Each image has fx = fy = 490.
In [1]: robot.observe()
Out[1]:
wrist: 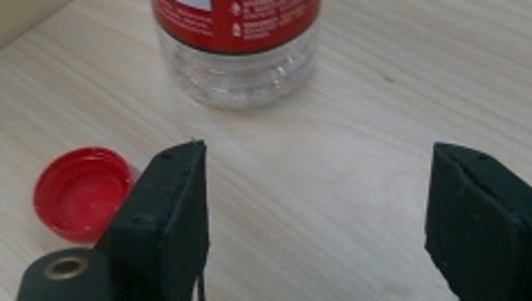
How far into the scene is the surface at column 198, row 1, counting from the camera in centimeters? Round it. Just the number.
15

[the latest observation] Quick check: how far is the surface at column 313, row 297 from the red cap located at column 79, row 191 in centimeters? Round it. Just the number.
9

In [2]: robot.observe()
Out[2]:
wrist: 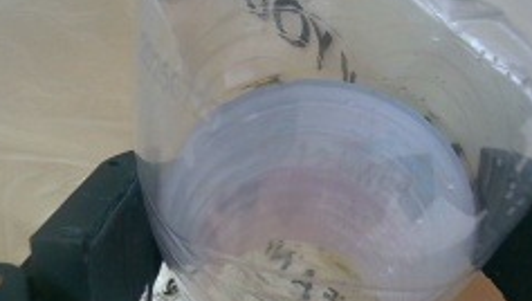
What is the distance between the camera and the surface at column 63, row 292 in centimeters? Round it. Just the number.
7

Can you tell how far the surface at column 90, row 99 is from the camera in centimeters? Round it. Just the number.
18

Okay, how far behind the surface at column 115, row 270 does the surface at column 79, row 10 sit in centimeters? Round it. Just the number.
7

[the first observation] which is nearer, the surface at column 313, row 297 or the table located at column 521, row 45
surface at column 313, row 297

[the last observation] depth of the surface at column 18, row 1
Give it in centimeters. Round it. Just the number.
14

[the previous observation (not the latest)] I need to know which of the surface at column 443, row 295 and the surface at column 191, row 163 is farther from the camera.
surface at column 443, row 295

